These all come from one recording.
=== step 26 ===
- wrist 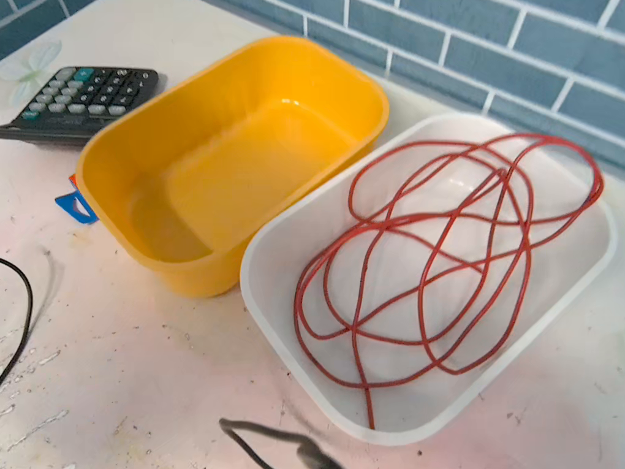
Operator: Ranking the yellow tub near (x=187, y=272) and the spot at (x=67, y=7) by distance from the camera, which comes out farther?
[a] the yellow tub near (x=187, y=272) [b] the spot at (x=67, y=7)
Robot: [b] the spot at (x=67, y=7)
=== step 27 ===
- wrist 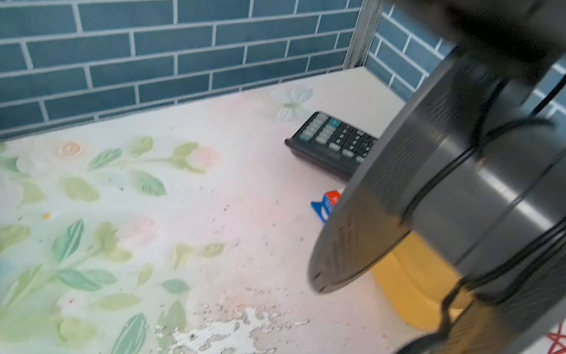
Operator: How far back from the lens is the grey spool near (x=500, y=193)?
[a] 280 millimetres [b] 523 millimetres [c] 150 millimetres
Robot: [c] 150 millimetres
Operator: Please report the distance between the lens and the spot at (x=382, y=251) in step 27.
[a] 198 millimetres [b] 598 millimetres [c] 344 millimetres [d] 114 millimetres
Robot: [a] 198 millimetres
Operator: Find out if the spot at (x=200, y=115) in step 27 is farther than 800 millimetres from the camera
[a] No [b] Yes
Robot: [a] No
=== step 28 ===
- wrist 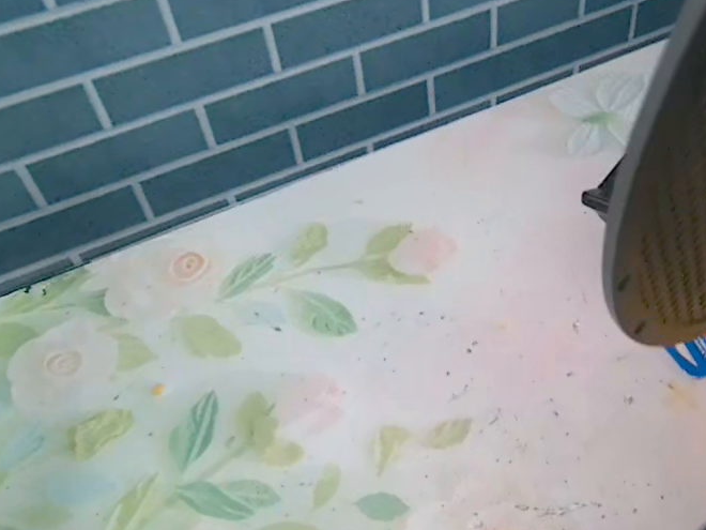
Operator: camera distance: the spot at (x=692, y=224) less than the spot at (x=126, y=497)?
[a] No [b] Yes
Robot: [b] Yes
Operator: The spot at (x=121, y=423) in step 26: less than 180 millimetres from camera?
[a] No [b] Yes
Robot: [a] No
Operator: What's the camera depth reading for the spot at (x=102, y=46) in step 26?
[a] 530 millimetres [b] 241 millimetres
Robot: [a] 530 millimetres
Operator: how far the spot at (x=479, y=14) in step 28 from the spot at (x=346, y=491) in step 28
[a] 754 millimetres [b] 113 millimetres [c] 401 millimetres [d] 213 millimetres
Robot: [c] 401 millimetres
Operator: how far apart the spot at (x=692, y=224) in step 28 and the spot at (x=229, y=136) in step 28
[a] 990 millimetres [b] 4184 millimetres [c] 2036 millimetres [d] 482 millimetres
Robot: [d] 482 millimetres
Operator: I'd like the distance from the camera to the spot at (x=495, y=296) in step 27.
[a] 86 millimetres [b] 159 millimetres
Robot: [b] 159 millimetres
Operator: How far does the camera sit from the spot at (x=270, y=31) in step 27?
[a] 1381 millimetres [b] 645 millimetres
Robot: [b] 645 millimetres
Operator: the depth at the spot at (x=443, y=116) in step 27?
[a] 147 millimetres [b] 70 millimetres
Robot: [a] 147 millimetres
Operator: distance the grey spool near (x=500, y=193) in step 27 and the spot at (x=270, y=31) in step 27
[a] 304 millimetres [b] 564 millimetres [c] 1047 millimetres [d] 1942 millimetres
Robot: [b] 564 millimetres
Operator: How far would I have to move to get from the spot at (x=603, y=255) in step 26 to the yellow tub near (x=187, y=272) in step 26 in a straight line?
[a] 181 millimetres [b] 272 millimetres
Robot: [b] 272 millimetres
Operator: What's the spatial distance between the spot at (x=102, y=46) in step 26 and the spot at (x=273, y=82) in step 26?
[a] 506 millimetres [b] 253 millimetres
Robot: [b] 253 millimetres
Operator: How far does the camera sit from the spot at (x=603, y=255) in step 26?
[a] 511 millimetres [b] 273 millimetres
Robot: [b] 273 millimetres
